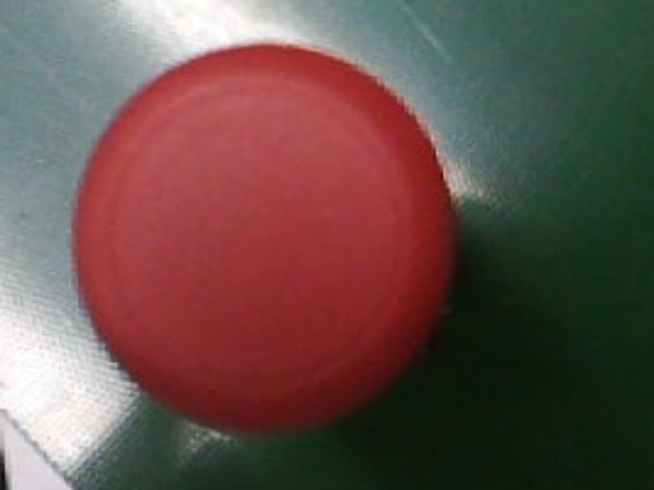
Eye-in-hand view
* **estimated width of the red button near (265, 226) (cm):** 3.4
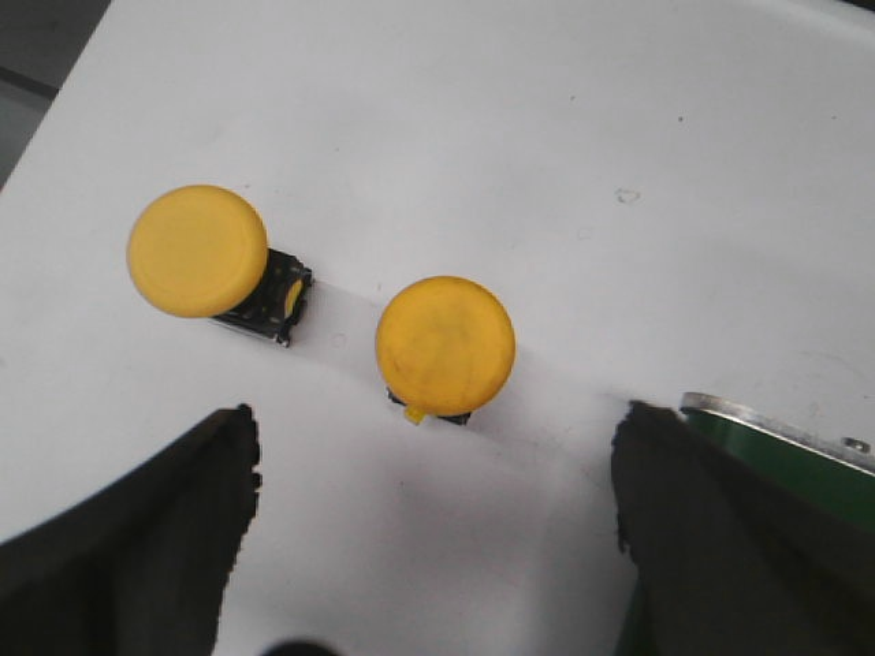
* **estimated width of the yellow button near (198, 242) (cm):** 3.8
